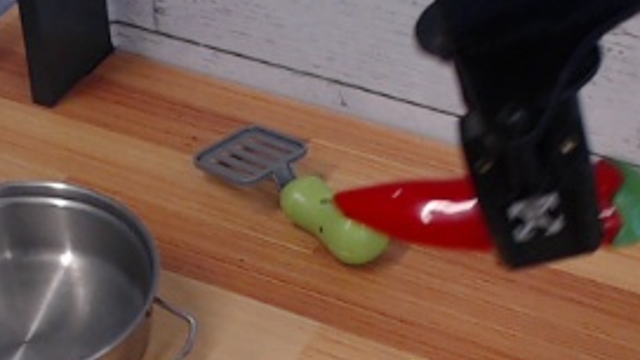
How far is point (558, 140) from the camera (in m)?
0.327
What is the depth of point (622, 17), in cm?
32.1
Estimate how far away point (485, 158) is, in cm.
33.0
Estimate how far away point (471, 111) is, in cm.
37.9
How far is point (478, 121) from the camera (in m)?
0.333
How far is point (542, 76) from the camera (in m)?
0.314
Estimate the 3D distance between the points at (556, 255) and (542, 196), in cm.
5.2
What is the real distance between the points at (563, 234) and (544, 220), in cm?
4.2
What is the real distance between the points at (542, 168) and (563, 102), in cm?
2.5
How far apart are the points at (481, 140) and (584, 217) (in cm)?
4.1
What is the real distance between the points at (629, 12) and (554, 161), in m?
0.037
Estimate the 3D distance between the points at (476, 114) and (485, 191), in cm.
4.9
